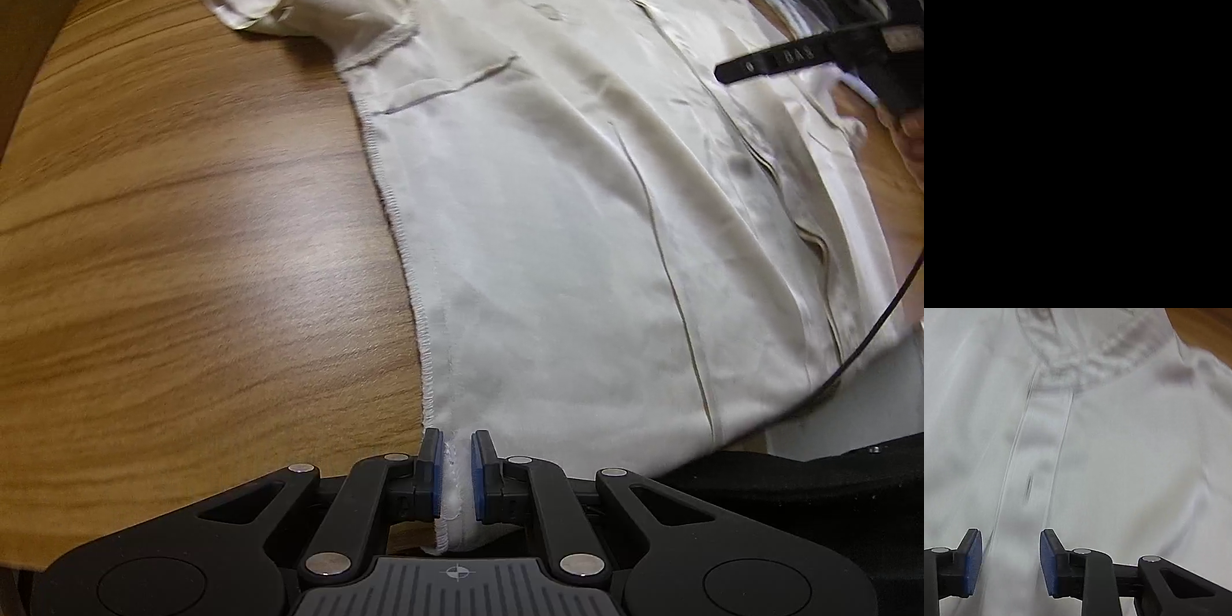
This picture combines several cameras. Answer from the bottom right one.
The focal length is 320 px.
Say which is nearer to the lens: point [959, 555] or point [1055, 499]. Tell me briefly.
Of point [959, 555] and point [1055, 499], nearest the camera position is point [959, 555].
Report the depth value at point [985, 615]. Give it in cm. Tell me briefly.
Point [985, 615] lies at roughly 18.1 centimetres from the camera.
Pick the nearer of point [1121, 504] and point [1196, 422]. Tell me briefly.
Of point [1121, 504] and point [1196, 422], the camera is closer to point [1121, 504].
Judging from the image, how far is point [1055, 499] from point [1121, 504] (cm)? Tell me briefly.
Point [1121, 504] lies at a distance from point [1055, 499] of about 4.9 centimetres.
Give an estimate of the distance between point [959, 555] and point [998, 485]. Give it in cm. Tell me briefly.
distance from point [959, 555] to point [998, 485] is roughly 12.4 centimetres
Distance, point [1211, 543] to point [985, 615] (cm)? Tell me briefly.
Straight-line distance, point [1211, 543] to point [985, 615]: 17.7 centimetres.
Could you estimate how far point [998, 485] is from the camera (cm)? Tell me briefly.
Point [998, 485] lies at roughly 21.5 centimetres from the camera.
